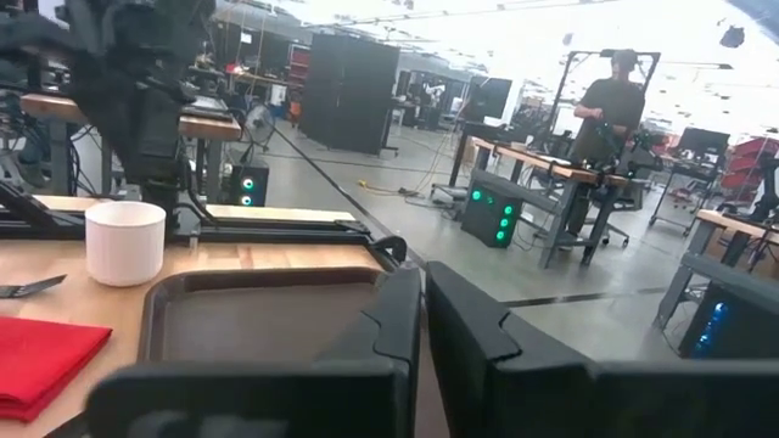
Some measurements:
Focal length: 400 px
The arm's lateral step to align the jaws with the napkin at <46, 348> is 32.9 cm left.
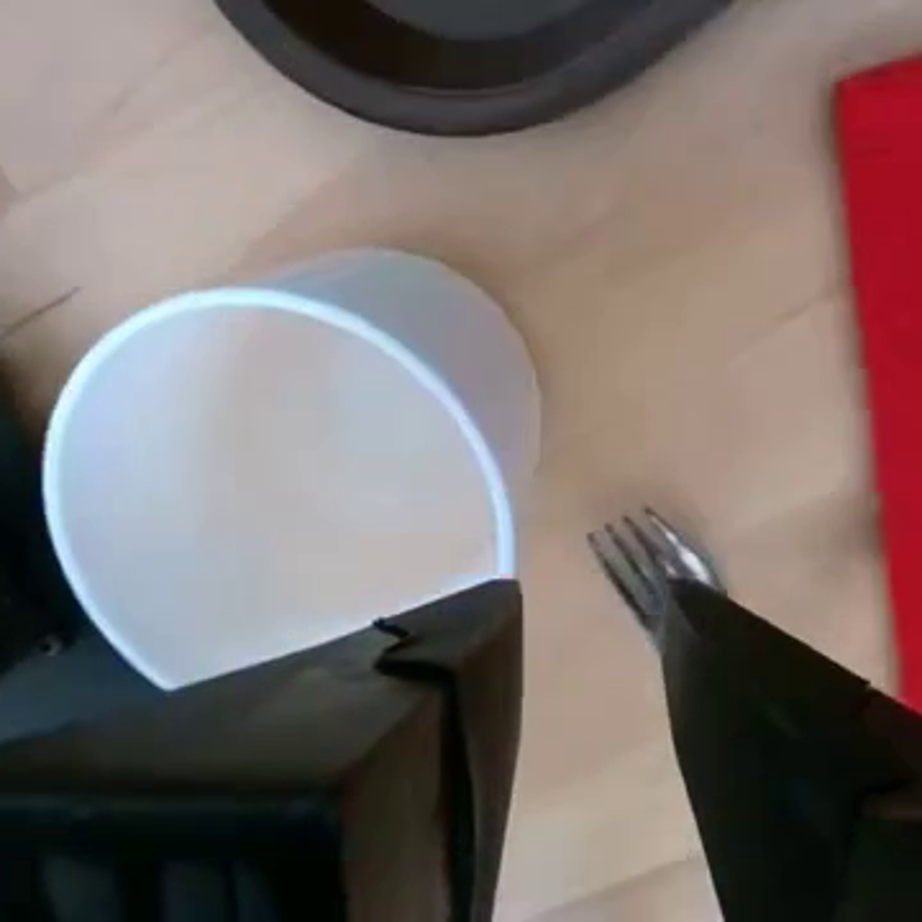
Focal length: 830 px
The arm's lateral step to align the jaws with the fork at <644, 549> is 3.5 cm right.
